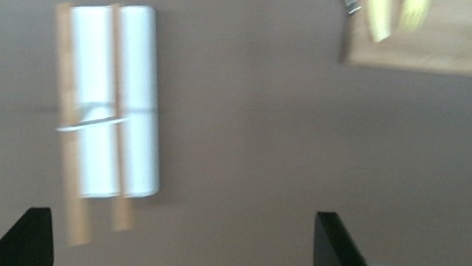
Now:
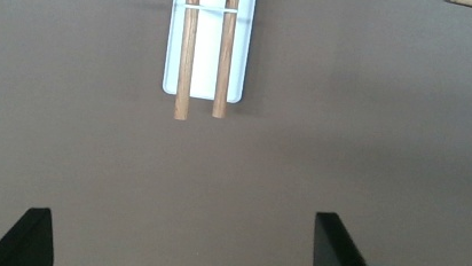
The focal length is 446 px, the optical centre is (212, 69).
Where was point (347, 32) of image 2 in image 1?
[251, 108]
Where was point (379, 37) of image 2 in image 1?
[284, 108]
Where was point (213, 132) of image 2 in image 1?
[131, 229]
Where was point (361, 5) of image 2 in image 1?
[260, 79]
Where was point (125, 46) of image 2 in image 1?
[24, 155]
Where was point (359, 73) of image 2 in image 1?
[269, 147]
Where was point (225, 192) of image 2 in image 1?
out of view
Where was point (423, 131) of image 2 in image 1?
[342, 193]
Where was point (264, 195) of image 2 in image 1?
out of view
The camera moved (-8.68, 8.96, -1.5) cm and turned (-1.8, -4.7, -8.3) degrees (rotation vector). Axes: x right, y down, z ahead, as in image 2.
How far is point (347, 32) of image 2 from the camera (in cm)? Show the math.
Same point in image 1: (251, 108)
Lens distortion: small
Without the rotation = (251, 108) rotated by (1.8, 4.7, 8.3) degrees = (283, 102)
Disparity in y = 102 - 32 = 70 px
Pixels from centre = 102 - 69 = 33 px
Depth = (focal length * move down - pixels from centre * move ahead) / disparity = (446 * 8.96 - 33 * (-1.5)) / 70 = (3996.16 - (-49.5)) / 70 = 4045.66 / 70 = 57.8 cm
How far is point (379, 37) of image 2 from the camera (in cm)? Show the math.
Same point in image 1: (284, 108)
Lens distortion: small
Without the rotation = (284, 108) rotated by (1.8, 4.7, 8.3) degrees = (316, 107)
Disparity in y = 107 - 37 = 70 px
Pixels from centre = 107 - 69 = 38 px
Depth = (focal length * move down - pixels from centre * move ahead) / disparity = (446 * 8.96 - 38 * (-1.5)) / 70 = (3996.16 - (-57)) / 70 = 4053.16 / 70 = 57.9 cm
